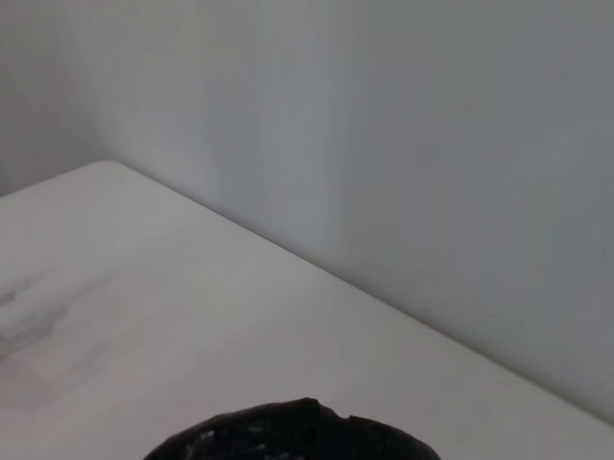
1. Range to the pale wall @ (432, 145)?
Close to 412 millimeters.
2. From the pale wall @ (432, 145), how far is point (377, 48)?
About 77 millimeters.
3. Point (415, 278) is how far from the camera?
Around 491 millimeters.
4. Compute the norm of the vector from point (484, 167) to point (116, 429).
Estimated: 315 millimeters.
5. What's the distance to point (198, 54) from the camera position?
About 549 millimeters from the camera.
6. How far into the scene is point (484, 167), counting from the camera?
About 391 millimeters from the camera.
